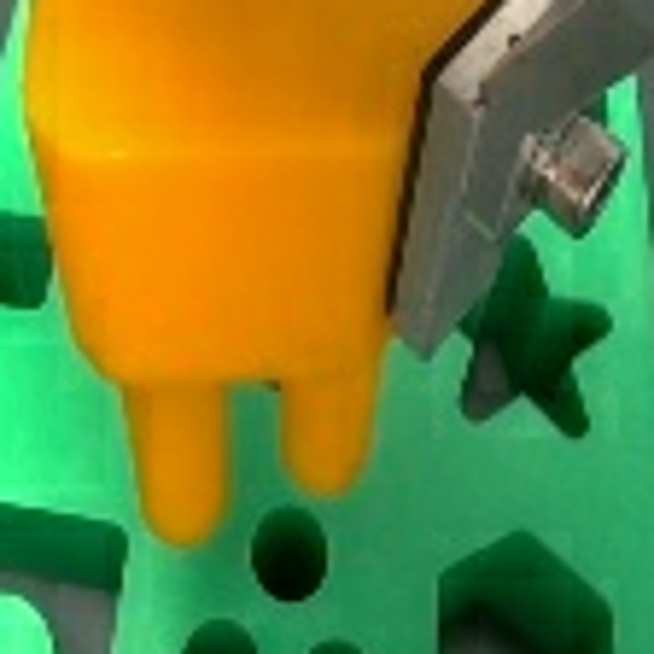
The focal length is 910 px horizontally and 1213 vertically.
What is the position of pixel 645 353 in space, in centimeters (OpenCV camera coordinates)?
(9.8, 0.6, 29.4)

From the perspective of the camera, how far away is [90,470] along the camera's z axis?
0.264m

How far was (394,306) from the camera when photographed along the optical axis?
145 millimetres

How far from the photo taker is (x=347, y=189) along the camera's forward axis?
0.123 metres

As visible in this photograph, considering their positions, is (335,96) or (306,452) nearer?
(335,96)

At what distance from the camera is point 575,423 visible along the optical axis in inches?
11.59

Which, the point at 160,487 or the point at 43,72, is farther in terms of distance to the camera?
the point at 160,487

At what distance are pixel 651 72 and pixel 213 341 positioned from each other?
12.51 inches

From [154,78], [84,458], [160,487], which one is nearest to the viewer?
[154,78]

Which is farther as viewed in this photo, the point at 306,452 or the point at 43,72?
the point at 306,452

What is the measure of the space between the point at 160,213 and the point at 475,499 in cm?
16.9

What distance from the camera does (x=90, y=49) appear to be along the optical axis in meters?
0.120

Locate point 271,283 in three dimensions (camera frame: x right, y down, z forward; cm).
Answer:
(-0.9, -0.5, 13.7)

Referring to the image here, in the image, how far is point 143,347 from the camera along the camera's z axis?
0.143 meters

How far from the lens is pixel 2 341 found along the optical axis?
277mm

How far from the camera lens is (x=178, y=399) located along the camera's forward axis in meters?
0.163

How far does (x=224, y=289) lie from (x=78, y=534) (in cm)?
15.2

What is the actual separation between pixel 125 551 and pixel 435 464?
0.094 meters

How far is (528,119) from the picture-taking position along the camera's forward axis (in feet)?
0.390

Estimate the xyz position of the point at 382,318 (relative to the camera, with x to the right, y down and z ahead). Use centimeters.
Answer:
(0.8, -0.1, 14.7)

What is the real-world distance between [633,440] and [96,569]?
167 millimetres

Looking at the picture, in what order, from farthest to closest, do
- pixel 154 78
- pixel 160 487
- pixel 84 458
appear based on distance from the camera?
1. pixel 84 458
2. pixel 160 487
3. pixel 154 78

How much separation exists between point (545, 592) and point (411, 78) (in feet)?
0.617
